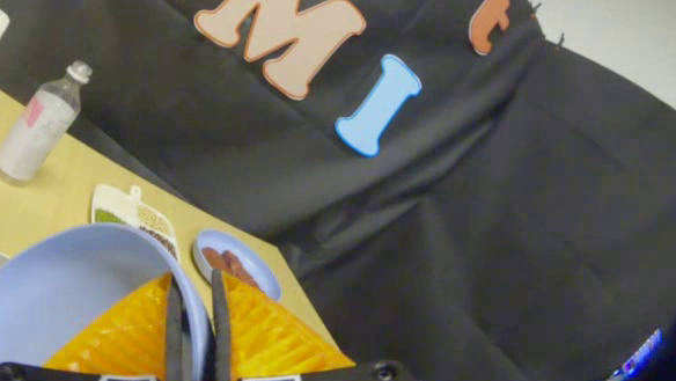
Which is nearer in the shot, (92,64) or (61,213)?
(61,213)

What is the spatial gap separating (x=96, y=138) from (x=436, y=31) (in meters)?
1.049

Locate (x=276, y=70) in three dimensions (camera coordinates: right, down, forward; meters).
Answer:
(-0.141, -0.333, 0.871)

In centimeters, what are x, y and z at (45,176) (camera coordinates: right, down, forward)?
(-42.1, -0.8, 43.7)

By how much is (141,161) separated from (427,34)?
3.055 feet

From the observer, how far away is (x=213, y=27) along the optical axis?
0.746 metres

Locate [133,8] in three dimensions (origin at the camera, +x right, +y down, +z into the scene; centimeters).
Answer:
(-41.7, -44.8, 63.6)

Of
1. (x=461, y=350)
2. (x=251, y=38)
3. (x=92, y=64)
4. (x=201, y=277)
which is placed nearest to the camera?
(x=201, y=277)

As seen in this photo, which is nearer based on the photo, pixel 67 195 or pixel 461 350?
pixel 67 195

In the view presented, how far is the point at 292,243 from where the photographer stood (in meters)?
1.142

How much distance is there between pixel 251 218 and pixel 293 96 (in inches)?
15.24

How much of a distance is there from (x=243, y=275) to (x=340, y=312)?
0.665m

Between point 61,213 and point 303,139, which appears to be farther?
point 303,139

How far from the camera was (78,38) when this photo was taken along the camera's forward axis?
1.982ft

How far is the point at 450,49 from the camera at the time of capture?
114.4 cm

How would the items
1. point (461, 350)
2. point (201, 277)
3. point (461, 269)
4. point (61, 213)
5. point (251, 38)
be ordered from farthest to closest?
point (461, 269), point (461, 350), point (251, 38), point (201, 277), point (61, 213)

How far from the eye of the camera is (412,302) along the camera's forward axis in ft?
3.764

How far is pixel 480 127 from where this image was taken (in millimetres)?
1365

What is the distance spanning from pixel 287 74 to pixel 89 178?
558mm

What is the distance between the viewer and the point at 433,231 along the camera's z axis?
126.8 cm

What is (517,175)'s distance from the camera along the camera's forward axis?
1229 millimetres

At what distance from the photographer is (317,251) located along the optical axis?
119.9cm

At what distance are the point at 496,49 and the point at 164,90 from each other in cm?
118.8
